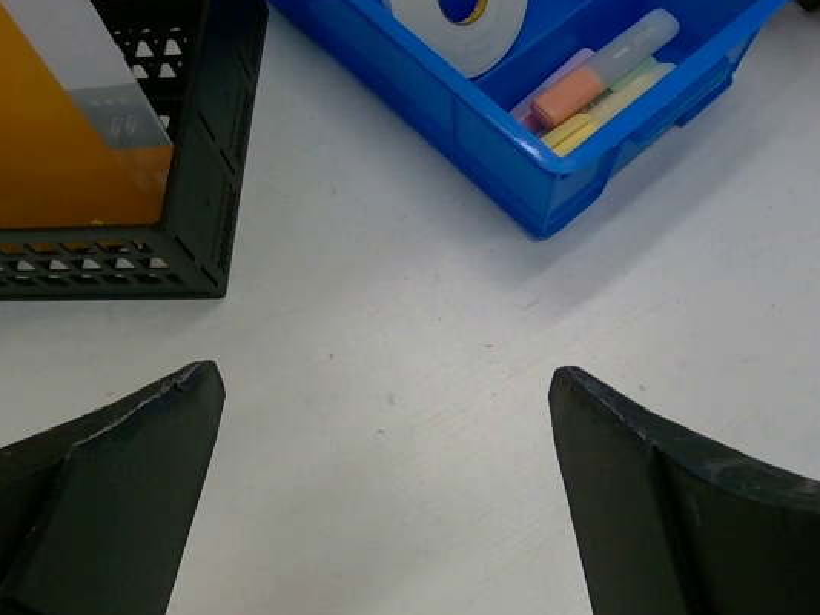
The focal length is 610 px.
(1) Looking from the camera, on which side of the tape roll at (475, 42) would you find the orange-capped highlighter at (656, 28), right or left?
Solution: right
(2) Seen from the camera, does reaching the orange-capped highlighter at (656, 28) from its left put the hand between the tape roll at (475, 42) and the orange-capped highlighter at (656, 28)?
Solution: yes
